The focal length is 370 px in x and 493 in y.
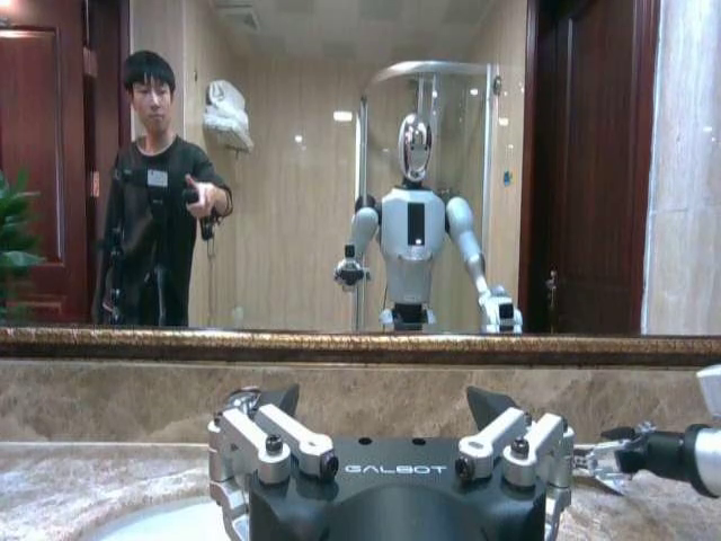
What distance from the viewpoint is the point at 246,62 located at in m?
2.915

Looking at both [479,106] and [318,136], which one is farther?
[318,136]

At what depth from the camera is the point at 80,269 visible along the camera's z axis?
1852 mm

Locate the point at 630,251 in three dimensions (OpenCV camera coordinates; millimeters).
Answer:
(993, -71, 1381)

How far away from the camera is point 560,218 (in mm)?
1761

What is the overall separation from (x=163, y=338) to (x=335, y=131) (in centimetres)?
250.2

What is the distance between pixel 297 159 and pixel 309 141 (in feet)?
0.473

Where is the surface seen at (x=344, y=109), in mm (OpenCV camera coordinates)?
(-208, -1025, 2971)

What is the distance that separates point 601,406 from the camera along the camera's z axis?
0.735 meters

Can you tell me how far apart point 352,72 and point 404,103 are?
61.6 centimetres

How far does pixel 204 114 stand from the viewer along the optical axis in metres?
2.274

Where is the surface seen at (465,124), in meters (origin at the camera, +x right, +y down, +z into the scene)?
(0.649, -0.769, 2.448)

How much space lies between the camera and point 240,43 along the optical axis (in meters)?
2.749

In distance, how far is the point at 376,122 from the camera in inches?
111.57

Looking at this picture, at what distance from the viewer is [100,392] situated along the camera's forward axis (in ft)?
2.257

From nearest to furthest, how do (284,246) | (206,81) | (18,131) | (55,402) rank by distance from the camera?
(55,402) < (18,131) < (206,81) < (284,246)

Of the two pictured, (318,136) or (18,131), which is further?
(318,136)

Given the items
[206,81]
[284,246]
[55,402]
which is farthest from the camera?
[284,246]

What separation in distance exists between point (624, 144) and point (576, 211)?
0.294m

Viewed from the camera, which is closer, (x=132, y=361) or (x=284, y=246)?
(x=132, y=361)

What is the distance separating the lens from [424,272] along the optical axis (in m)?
0.721

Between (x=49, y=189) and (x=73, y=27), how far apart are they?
63.1cm

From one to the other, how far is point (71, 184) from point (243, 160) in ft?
4.148
